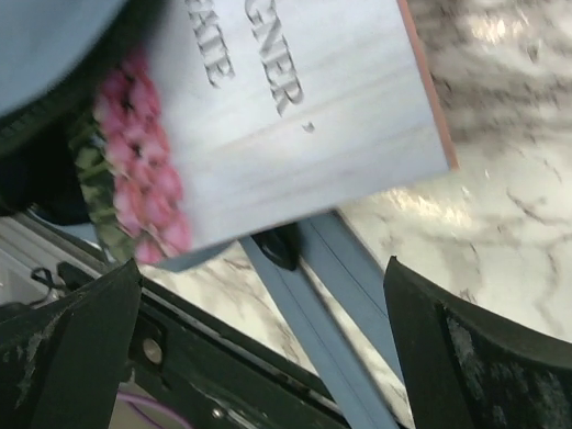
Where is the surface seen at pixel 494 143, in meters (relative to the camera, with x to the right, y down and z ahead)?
(0.121, -0.042, 0.251)

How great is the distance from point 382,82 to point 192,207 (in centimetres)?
12.1

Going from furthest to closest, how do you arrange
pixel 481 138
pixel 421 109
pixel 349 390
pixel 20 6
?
pixel 349 390
pixel 481 138
pixel 20 6
pixel 421 109

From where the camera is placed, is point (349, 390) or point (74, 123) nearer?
point (74, 123)

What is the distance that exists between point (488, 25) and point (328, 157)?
124 mm

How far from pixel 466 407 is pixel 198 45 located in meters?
0.207

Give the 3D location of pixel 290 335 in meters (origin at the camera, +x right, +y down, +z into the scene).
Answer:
(0.004, 0.105, 0.376)

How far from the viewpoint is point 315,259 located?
33.6cm

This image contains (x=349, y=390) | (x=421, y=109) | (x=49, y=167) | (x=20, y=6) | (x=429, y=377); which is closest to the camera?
(x=429, y=377)

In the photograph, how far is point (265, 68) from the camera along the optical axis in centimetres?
21.2

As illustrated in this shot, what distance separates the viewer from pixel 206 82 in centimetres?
22.7

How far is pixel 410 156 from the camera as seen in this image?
0.192 metres

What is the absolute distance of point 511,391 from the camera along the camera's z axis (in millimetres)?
69

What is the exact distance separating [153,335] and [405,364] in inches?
16.02

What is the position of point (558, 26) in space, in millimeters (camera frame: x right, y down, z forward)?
(140, -96, 221)

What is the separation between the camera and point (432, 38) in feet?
0.837

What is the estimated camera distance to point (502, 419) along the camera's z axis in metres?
0.072

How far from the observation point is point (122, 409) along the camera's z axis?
1.875 feet

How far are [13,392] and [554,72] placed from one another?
0.266m

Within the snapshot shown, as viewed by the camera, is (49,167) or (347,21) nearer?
(347,21)

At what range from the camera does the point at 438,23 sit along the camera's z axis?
25.1cm

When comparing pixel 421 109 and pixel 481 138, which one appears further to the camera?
pixel 481 138

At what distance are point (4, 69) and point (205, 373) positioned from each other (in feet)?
1.157
